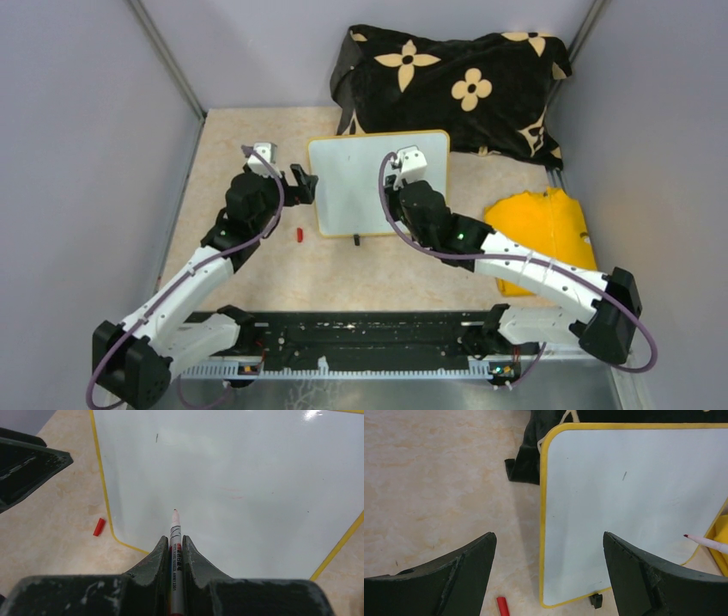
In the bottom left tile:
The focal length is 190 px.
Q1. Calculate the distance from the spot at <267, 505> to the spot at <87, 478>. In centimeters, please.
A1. 44.3 cm

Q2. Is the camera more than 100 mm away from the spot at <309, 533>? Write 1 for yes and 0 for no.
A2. 1

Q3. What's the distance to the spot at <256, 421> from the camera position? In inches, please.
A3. 7.3 in

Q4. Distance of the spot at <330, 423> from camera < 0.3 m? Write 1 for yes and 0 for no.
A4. 1

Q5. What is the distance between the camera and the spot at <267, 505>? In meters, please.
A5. 0.225 m

